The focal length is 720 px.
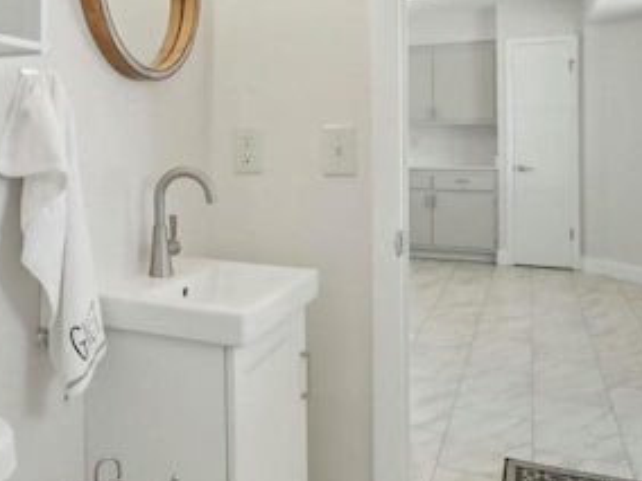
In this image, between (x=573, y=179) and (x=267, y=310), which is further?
(x=573, y=179)

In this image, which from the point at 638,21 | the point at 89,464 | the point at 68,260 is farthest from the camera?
the point at 638,21

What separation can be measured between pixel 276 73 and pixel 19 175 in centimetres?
86

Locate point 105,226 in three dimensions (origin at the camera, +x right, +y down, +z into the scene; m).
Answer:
(-0.48, -0.03, 1.55)

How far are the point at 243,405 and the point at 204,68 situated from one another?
0.95 metres

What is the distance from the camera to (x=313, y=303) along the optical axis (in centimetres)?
191

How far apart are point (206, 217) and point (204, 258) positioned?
11cm

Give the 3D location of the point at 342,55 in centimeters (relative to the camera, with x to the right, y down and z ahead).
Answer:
(5, -47, 180)

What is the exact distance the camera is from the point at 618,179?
256 inches

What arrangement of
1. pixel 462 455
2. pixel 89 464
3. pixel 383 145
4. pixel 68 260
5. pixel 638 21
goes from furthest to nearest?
pixel 638 21 → pixel 462 455 → pixel 383 145 → pixel 89 464 → pixel 68 260

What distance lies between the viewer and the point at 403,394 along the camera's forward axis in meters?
1.88

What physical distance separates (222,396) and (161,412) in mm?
146

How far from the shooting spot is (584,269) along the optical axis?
671cm

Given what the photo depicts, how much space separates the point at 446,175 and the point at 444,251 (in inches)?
28.7

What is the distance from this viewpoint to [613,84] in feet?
21.0

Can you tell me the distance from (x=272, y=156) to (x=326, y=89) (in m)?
0.23

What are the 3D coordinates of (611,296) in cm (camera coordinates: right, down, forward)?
(201, 36, 570)

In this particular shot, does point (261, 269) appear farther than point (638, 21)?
No

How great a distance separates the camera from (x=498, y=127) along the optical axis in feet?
22.4

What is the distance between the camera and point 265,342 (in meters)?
1.47

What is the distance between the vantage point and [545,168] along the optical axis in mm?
6738

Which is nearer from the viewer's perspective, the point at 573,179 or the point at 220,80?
the point at 220,80

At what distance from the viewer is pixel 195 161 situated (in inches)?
75.2
